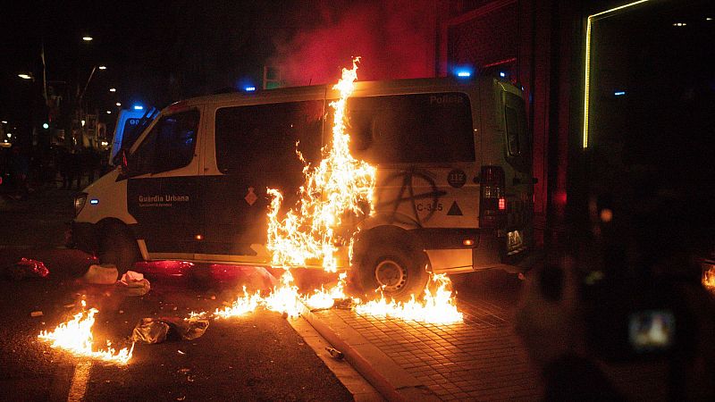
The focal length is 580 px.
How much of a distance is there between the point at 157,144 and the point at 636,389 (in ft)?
20.1

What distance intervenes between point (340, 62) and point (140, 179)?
6.97 metres

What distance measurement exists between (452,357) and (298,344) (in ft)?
4.83

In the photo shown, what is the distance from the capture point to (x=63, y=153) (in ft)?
88.6

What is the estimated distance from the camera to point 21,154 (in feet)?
68.9

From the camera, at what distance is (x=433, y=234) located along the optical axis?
20.8ft

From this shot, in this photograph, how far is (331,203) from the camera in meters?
6.75

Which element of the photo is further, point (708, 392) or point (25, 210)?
point (25, 210)

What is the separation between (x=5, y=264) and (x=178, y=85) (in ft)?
71.5

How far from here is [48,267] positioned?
880 centimetres

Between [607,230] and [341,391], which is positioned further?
[341,391]

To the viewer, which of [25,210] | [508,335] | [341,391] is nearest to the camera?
[341,391]

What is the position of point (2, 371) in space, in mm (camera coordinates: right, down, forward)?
(-2766, 1326, 4543)

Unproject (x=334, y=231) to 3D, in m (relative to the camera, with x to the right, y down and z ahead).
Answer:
(-0.26, 0.36, 6.75)

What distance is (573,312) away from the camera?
2.09 metres

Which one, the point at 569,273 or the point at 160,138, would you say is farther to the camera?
the point at 160,138

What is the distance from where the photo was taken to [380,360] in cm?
463

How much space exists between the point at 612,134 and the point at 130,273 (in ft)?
22.6

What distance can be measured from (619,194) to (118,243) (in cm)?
700

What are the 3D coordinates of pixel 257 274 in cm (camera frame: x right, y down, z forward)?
(-139, 103, 815)

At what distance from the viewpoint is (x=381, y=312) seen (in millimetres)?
6246

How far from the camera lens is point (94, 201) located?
25.8ft

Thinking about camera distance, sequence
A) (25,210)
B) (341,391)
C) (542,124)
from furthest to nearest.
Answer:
(25,210)
(542,124)
(341,391)
